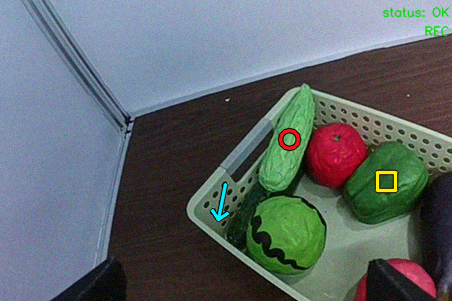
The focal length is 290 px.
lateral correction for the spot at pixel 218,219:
3 centimeters left
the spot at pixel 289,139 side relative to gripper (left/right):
Right
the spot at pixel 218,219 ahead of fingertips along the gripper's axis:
19 centimeters
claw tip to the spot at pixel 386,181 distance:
22 centimeters
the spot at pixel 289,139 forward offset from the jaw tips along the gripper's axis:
22 centimeters
